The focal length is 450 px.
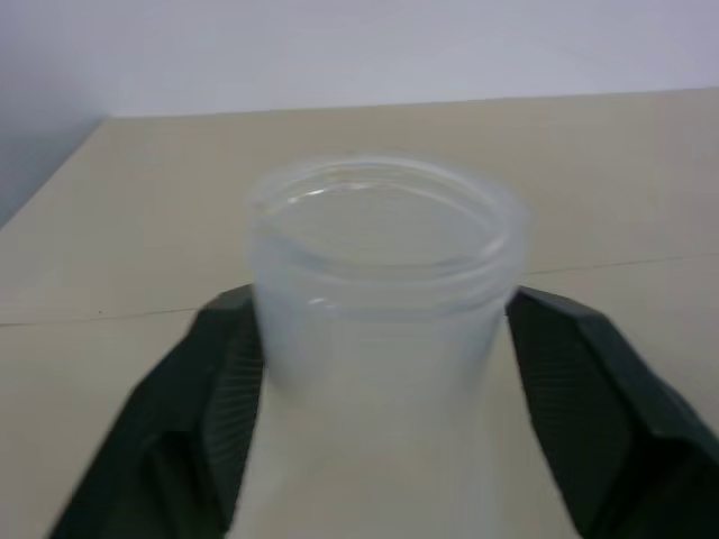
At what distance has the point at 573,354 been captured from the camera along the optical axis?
7.0cm

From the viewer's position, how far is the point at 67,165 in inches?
17.16

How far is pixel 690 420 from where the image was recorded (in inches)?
2.37

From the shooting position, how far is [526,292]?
0.090 meters

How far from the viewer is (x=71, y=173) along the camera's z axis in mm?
418

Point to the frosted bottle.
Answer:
(378, 292)

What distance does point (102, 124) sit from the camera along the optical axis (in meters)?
0.523

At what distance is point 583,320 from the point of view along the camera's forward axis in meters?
0.072
